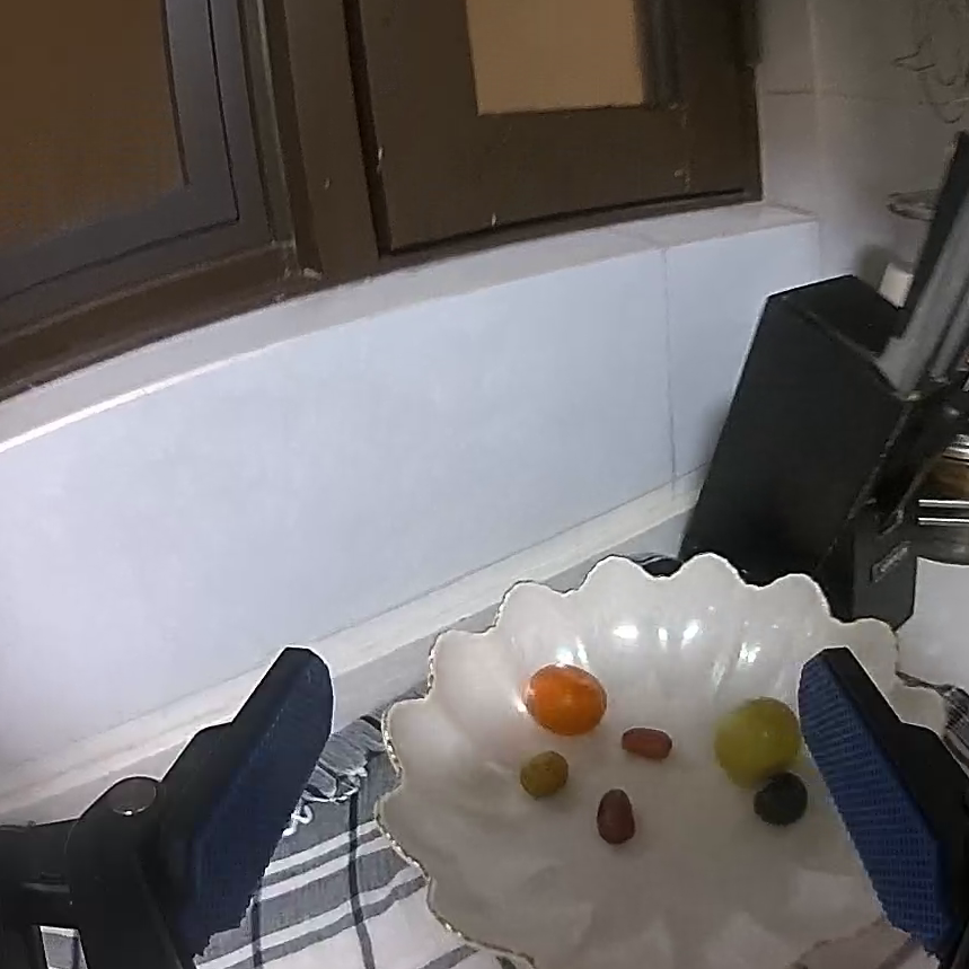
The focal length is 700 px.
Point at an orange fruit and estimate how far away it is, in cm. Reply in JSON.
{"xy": [563, 698], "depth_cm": 38.3}
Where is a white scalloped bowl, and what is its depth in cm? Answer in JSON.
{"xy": [714, 903], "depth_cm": 28.8}
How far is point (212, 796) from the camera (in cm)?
7.4
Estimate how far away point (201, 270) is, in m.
0.415
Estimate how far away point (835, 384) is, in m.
0.357
